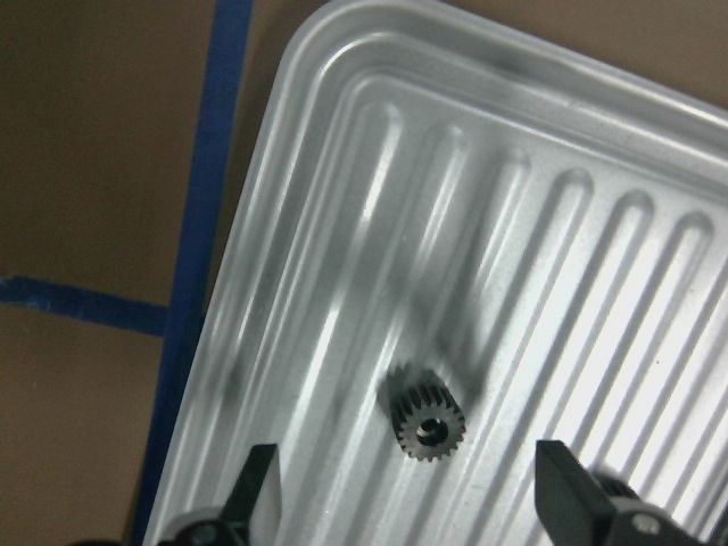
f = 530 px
**Question:** What's nearer the camera in this picture, point (697, 506) or point (275, 27)?
A) point (275, 27) B) point (697, 506)
**Answer:** A

**Question:** What's the distance from my viewpoint to point (362, 388)?
A) 170 mm B) 53 mm C) 95 mm D) 30 mm
**Answer:** A

**Question:** If you stretched a string from point (697, 506) straight to point (362, 388), how long would it be?
A) 452 mm B) 858 mm C) 238 mm D) 126 mm
**Answer:** D

**Question:** Say the depth of point (563, 236).
A) 96 mm B) 161 mm
**Answer:** B

**Question:** the depth at point (372, 488)?
A) 110 mm B) 178 mm C) 290 mm D) 471 mm
**Answer:** B

